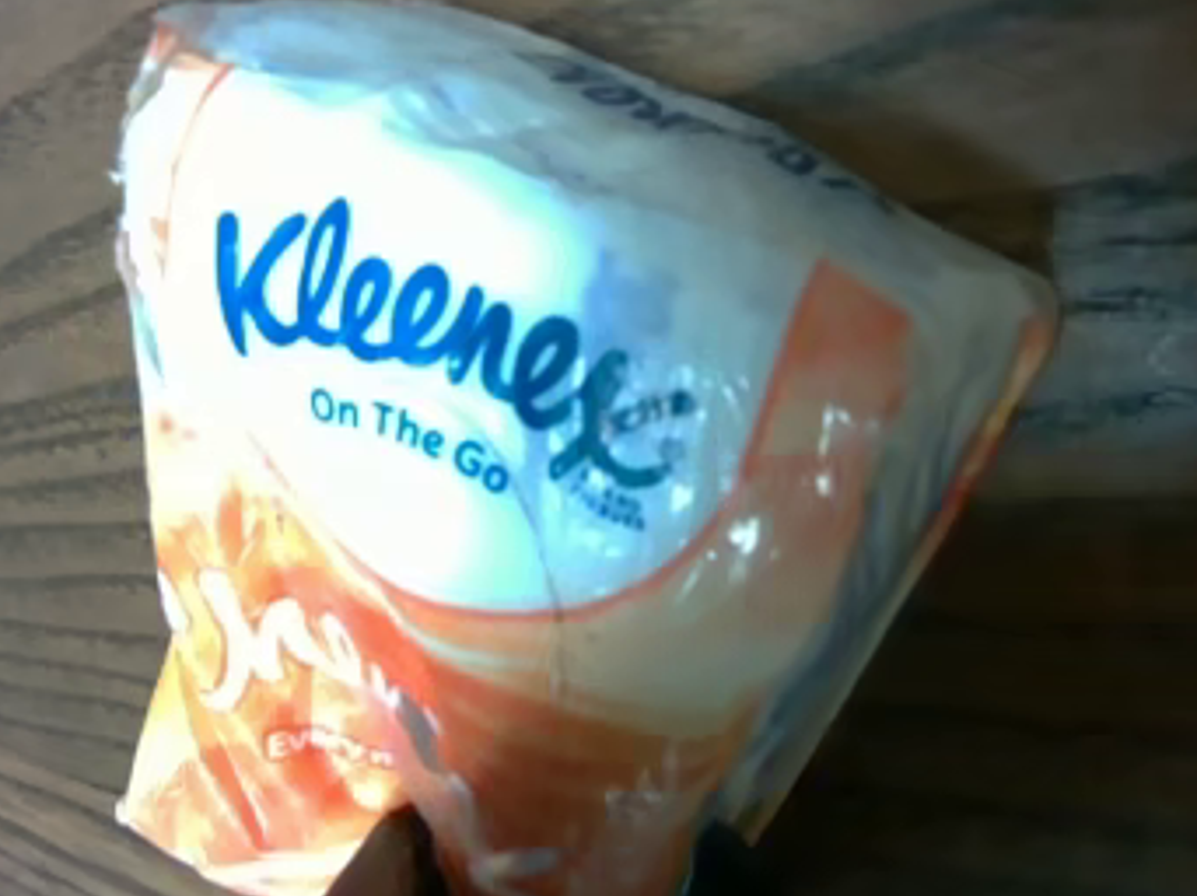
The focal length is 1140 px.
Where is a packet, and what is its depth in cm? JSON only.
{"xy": [586, 379], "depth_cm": 6.5}
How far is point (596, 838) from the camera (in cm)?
7.3
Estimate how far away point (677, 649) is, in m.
0.07
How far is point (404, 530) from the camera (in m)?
0.07
